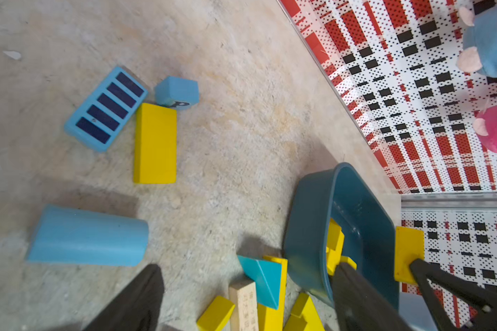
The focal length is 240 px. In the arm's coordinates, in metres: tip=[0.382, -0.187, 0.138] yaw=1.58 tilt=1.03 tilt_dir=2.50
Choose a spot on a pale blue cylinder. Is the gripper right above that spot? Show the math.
Pale blue cylinder: pixel (76, 237)
Going straight down, the gripper lands at: (145, 251)
Gap right in the picture ≈ -0.041 m
Gap up in the picture ≈ 0.010 m
Picture right, in the arm's axes = (cos(yaw), sin(yaw)) = (cos(1.58), sin(1.58)) = (-0.009, 1.000)
Picture up, in the arm's axes = (-sin(yaw), cos(yaw)) = (-1.000, -0.009)
Move = gap right × picture right + gap up × picture up = -0.041 × (-0.009, 1.000) + 0.010 × (-1.000, -0.009) = (-0.010, -0.041) m
Goal = tip + move = (0.382, -0.187) + (-0.010, -0.041) = (0.372, -0.228) m
Length of the move = √((-0.010)² + (-0.041)²) = 0.042 m
Lined up (within 0.02 m)? 0.042 ≥ 0.02, so no
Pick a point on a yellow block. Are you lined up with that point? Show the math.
Yellow block: pixel (155, 157)
Going straight down, the gripper lands at: (145, 251)
Gap right in the picture ≈ 0.006 m
Gap up in the picture ≈ 0.064 m
Picture right, in the arm's axes = (cos(yaw), sin(yaw)) = (cos(1.58), sin(1.58)) = (-0.009, 1.000)
Picture up, in the arm's axes = (-sin(yaw), cos(yaw)) = (-1.000, -0.009)
Move = gap right × picture right + gap up × picture up = 0.006 × (-0.009, 1.000) + 0.064 × (-1.000, -0.009) = (-0.064, 0.005) m
Goal = tip + move = (0.382, -0.187) + (-0.064, 0.005) = (0.318, -0.182) m
Length of the move = √((-0.064)² + 0.005²) = 0.064 m
Lined up (within 0.02 m)? 0.064 ≥ 0.02, so no
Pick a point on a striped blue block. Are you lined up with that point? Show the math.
Striped blue block: pixel (97, 122)
Going straight down, the gripper lands at: (145, 251)
Gap right in the picture ≈ -0.038 m
Gap up in the picture ≈ 0.080 m
Picture right, in the arm's axes = (cos(yaw), sin(yaw)) = (cos(1.58), sin(1.58)) = (-0.009, 1.000)
Picture up, in the arm's axes = (-sin(yaw), cos(yaw)) = (-1.000, -0.009)
Move = gap right × picture right + gap up × picture up = -0.038 × (-0.009, 1.000) + 0.080 × (-1.000, -0.009) = (-0.080, -0.039) m
Goal = tip + move = (0.382, -0.187) + (-0.080, -0.039) = (0.302, -0.226) m
Length of the move = √((-0.080)² + (-0.039)²) = 0.089 m
Lined up (within 0.02 m)? 0.089 ≥ 0.02, so no
